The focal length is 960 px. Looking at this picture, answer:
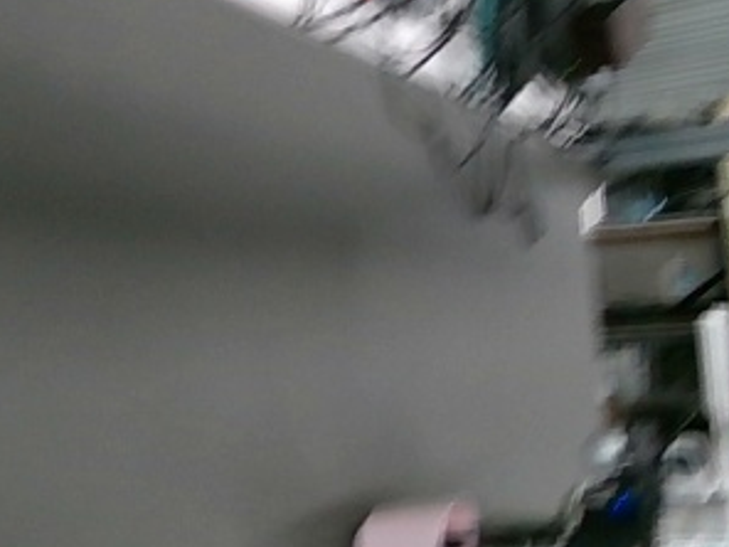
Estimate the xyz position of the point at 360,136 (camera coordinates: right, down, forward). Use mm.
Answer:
(-5, -129, 902)

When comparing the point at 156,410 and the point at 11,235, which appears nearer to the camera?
the point at 11,235

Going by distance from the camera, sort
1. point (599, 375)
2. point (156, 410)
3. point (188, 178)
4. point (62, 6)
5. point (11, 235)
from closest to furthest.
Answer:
point (11, 235), point (62, 6), point (156, 410), point (188, 178), point (599, 375)

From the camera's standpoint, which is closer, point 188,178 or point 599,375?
point 188,178

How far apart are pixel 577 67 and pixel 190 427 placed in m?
0.920

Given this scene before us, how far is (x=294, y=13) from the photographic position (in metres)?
0.827

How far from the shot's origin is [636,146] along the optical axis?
1499 millimetres

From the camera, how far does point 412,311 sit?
964 millimetres

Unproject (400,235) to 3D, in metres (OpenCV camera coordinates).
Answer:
(0.033, -0.038, 0.957)

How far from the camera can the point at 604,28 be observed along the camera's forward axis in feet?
4.396

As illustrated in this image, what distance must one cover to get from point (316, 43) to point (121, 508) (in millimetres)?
451

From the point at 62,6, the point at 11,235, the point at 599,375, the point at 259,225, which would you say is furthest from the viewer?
the point at 599,375

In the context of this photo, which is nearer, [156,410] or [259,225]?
[156,410]

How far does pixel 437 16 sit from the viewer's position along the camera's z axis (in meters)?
1.072

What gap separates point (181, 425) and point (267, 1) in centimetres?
36.4

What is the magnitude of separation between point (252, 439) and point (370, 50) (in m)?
0.425

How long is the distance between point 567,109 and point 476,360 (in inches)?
20.02

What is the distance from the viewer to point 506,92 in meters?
1.200

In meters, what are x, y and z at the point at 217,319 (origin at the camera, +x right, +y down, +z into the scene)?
(-0.107, 0.033, 0.687)

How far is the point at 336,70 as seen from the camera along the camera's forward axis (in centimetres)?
87.0

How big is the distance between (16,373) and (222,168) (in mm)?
247

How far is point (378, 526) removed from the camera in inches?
32.76

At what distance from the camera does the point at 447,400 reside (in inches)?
40.01
